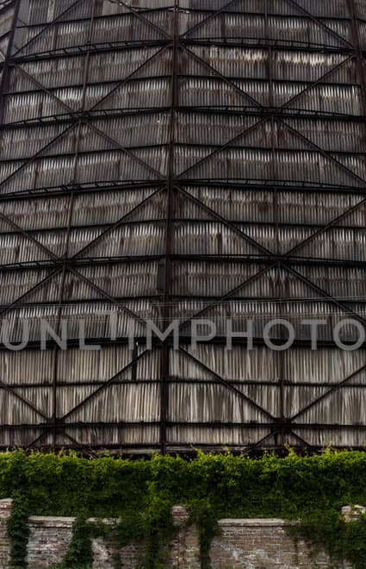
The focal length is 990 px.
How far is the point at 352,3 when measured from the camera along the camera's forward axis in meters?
31.3

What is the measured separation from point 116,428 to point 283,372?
15.6 feet

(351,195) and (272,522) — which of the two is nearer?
(272,522)

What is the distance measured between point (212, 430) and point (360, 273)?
20.3ft

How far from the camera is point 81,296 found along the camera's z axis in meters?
27.9

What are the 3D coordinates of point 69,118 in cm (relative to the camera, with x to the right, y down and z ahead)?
(-342, -497, 3014)

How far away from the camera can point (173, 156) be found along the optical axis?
28.5 m

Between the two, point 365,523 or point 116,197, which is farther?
point 116,197

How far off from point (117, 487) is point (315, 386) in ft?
21.6

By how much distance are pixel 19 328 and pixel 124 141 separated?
6273 mm

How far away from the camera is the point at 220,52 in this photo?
30312mm

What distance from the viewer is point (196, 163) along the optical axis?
28594 mm

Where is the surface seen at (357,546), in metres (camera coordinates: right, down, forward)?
(3.94, 5.90, 22.07)

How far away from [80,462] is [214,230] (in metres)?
7.94

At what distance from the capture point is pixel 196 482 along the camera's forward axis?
75.1ft

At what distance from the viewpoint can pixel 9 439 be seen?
27.6 m

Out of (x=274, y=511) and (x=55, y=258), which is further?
(x=55, y=258)

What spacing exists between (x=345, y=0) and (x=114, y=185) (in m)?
9.89

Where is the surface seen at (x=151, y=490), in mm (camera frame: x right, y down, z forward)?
(-741, 4799, 22877)

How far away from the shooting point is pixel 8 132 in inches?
1224

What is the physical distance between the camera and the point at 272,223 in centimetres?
2800
